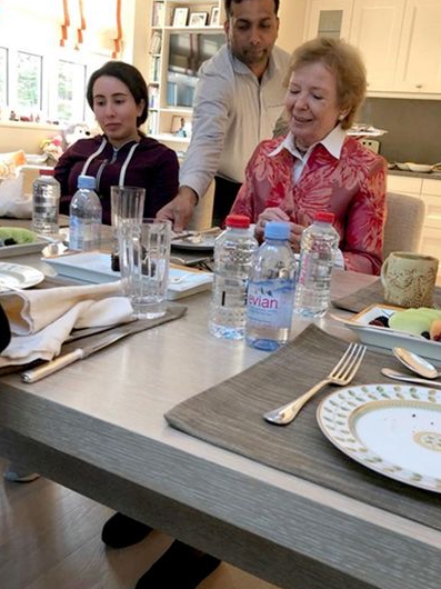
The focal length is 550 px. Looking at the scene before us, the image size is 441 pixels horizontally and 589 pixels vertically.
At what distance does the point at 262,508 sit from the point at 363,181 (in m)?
1.21

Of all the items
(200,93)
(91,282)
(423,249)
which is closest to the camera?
(91,282)

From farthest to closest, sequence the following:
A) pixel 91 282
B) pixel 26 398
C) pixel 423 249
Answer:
pixel 423 249
pixel 91 282
pixel 26 398

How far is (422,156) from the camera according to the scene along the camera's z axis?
4795 millimetres

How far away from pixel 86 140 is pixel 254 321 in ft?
5.36

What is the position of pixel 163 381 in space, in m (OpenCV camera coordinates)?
(-0.06, 0.09, 0.60)

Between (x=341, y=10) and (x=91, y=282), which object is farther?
(x=341, y=10)

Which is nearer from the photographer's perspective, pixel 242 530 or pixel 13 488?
pixel 242 530

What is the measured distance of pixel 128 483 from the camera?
1.61ft

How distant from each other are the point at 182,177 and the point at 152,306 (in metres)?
1.19

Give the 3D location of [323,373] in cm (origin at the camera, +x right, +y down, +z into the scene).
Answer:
(12, 9, 64)

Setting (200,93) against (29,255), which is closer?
(29,255)

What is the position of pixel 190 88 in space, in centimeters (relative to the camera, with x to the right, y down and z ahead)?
(-31, -211, 568)

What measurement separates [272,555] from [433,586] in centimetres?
11

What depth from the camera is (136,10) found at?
5519 millimetres

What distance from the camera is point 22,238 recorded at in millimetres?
1160

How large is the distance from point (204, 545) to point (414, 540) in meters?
0.17

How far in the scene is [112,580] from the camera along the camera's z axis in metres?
1.27

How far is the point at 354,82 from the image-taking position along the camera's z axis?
1.50 m

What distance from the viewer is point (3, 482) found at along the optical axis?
1.60 meters

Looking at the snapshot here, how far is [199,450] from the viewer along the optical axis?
1.53 ft

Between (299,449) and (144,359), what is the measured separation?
0.25 metres

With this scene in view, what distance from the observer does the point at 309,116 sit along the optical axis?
4.89 ft
